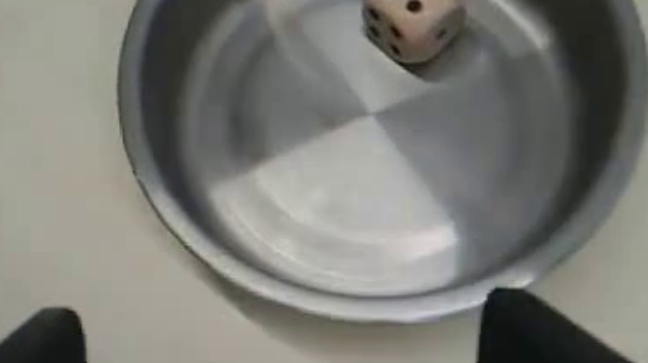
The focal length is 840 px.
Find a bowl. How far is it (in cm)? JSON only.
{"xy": [348, 184], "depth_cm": 31.9}
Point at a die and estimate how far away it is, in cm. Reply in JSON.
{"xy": [413, 9], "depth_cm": 31.5}
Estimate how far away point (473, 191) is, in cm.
31.1
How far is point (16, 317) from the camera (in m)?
0.319
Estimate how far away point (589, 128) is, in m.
0.296
